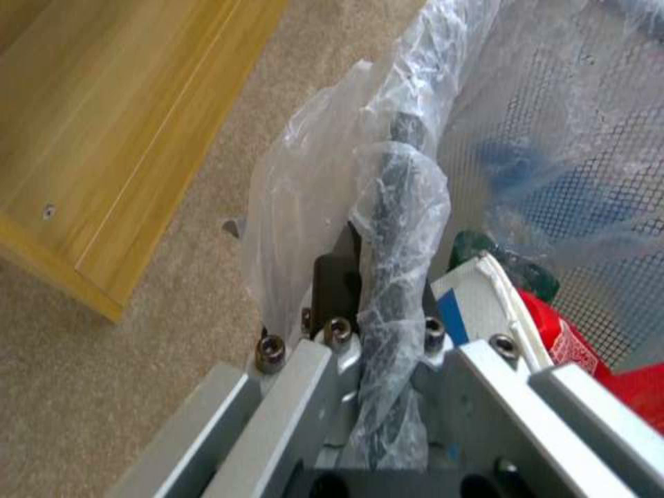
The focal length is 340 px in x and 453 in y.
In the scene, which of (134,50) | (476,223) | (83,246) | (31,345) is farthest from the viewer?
(134,50)

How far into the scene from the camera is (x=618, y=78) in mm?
162

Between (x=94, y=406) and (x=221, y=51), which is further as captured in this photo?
(x=221, y=51)

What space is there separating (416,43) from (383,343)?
0.08 meters

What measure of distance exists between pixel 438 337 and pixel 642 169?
0.511ft

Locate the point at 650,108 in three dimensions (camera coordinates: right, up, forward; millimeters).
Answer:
(153, 52, 160)

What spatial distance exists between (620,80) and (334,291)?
165mm

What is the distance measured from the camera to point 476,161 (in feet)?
0.67

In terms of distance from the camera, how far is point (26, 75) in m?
0.45

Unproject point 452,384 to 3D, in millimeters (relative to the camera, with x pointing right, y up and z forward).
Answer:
(33, -27, 92)

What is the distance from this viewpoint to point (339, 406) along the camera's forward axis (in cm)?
9.8

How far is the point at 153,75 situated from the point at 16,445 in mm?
356

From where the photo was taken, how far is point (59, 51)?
462mm

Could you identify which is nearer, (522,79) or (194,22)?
(522,79)

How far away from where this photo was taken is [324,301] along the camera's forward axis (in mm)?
113

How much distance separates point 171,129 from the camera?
1.390 feet

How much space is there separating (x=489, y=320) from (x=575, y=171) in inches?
3.79

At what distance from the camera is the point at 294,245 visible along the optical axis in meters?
0.16

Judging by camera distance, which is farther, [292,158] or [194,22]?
[194,22]

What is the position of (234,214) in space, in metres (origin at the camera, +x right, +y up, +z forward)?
(-0.131, 0.038, 0.456)

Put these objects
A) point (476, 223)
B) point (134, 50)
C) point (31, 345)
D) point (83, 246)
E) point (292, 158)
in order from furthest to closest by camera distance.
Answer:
point (134, 50)
point (31, 345)
point (83, 246)
point (476, 223)
point (292, 158)

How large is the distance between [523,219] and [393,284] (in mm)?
153

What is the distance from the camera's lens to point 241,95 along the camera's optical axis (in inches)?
21.00
